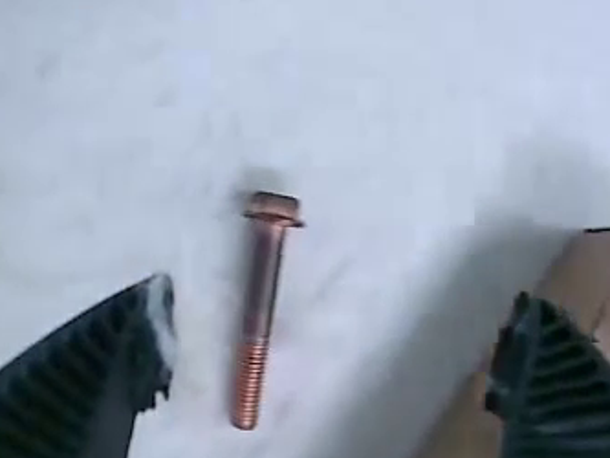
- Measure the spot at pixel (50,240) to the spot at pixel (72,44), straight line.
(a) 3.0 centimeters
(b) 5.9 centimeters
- b
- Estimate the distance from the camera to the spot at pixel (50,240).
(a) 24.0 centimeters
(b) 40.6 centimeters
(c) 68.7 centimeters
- a
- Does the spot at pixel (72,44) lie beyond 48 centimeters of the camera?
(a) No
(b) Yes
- a
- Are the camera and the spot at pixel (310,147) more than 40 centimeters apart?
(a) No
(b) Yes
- a
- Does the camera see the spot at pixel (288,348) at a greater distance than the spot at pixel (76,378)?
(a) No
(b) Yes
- b
